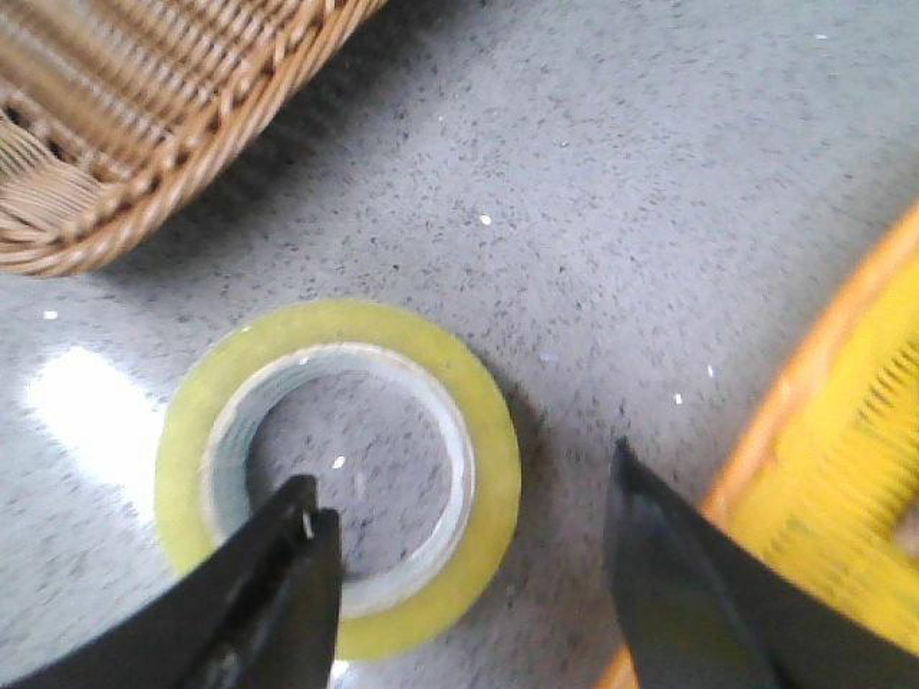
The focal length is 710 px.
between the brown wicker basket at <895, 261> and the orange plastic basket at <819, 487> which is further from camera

orange plastic basket

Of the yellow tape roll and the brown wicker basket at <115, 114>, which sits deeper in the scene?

brown wicker basket

